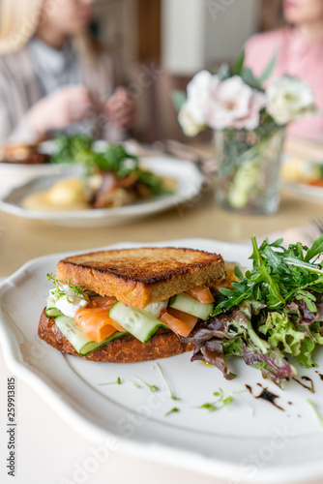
**Who is nearer to the camera, the flower bouquet or the microgreen sprout at <220, 401>? Answer in a sentence.**
The microgreen sprout sits closer.

**Report the depth difference of the glass vase at <249, 169> with respect to the cucumber slice at <80, 336>. Give it in cm. Answer in a sentence.**
The gap is 29.1cm.

**what depth is the toasted bread slice at <142, 272> at
Give it in cm. Answer in a sentence.**
The depth is 52.2cm.

**What's the camera's distance to pixel <273, 261>? Give it in cm. Answer in a sentence.**
I'd say 50.4cm.

**Pixel <213, 310> or pixel <199, 407>: which one is farther away from the camera? Tell me briefly.**
Pixel <213, 310>, I'd say.

